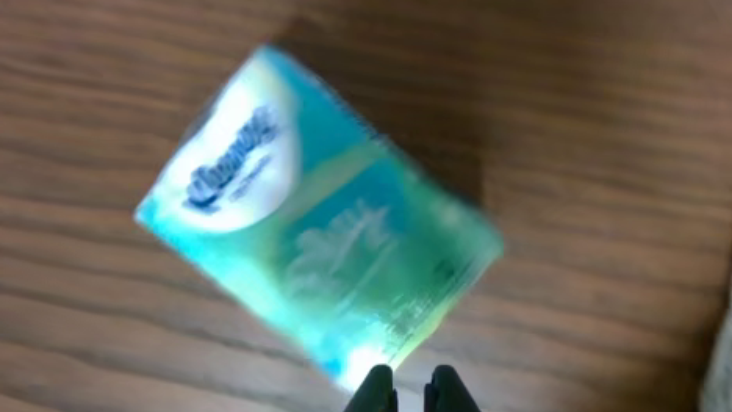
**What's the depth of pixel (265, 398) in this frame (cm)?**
Pixel (265, 398) appears at a camera distance of 15.6 cm.

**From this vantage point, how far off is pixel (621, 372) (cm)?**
From the viewpoint of this photo, pixel (621, 372) is 14.8 cm away.

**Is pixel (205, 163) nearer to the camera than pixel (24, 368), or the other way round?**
Of pixel (24, 368) and pixel (205, 163), the lower depth value goes to pixel (205, 163).

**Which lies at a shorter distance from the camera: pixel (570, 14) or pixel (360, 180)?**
Comparing how far pixel (570, 14) and pixel (360, 180) are from the camera, the nearer is pixel (360, 180).

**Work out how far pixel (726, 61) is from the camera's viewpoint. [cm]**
Relative to the camera, pixel (726, 61) sits at a depth of 13.5 cm.

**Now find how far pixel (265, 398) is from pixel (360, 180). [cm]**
A straight line from pixel (360, 180) to pixel (265, 398) would be 8.3 cm long.

